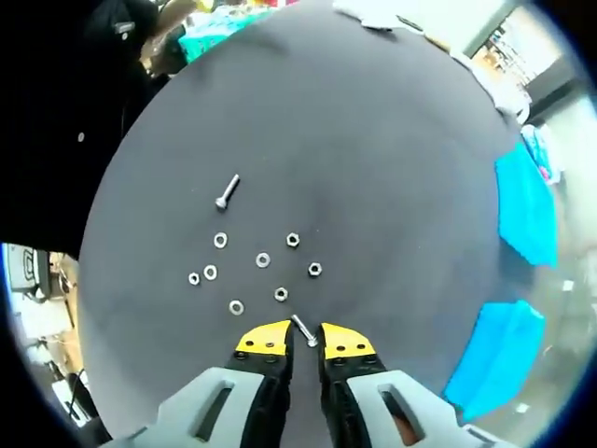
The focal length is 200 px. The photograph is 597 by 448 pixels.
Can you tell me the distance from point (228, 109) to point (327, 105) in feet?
0.282

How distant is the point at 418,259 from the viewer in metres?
0.133

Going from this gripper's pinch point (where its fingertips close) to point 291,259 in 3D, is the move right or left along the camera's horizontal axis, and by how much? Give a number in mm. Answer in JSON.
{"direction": "left", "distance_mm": 22}

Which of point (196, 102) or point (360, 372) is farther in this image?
point (196, 102)

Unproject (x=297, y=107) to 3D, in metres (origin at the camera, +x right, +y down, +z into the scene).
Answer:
(-0.009, -0.103, 0.142)

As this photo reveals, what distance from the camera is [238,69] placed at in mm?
145

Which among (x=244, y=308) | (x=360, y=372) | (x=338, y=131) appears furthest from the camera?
(x=338, y=131)

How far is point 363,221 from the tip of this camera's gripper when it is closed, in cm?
6.8

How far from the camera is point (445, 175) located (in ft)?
0.483

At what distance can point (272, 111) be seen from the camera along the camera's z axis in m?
0.139

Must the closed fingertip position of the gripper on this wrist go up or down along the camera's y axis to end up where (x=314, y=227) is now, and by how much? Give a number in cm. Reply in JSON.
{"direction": "up", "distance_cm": 5.8}

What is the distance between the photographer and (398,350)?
12.2cm

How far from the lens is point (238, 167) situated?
0.130m

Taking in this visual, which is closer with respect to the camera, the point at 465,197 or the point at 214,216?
the point at 214,216

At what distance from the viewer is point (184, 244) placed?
119 mm

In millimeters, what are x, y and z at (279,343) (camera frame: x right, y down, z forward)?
(-13, 51, 79)

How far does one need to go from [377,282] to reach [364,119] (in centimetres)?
13.3

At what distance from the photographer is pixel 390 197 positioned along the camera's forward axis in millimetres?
138

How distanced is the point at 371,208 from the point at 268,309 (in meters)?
0.098

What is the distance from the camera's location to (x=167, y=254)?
117 mm

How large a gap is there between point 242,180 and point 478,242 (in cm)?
21.9

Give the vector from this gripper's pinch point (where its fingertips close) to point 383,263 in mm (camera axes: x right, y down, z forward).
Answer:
(42, -33, 3)

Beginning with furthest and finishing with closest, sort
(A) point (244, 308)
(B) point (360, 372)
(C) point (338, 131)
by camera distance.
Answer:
(C) point (338, 131) > (A) point (244, 308) > (B) point (360, 372)

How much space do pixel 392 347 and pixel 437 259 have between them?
0.257 ft

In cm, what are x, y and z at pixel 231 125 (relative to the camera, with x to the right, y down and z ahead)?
(-6.1, -8.5, 13.5)

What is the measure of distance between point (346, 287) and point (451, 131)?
206 mm

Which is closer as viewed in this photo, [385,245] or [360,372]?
[360,372]
